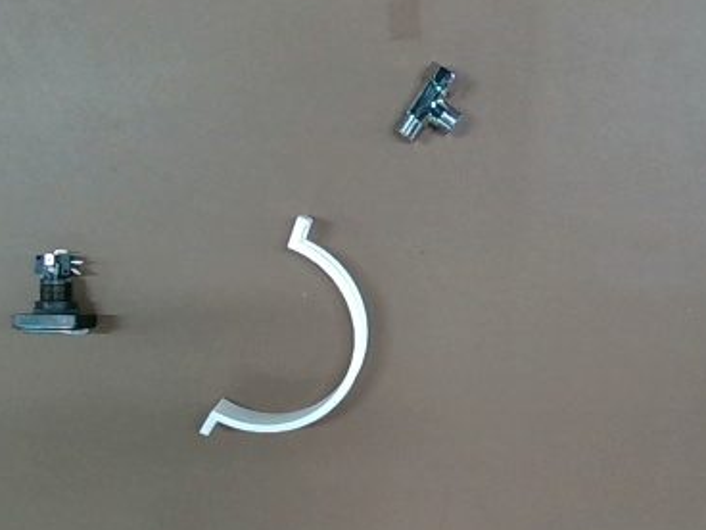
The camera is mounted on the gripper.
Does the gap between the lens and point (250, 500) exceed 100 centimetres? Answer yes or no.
No
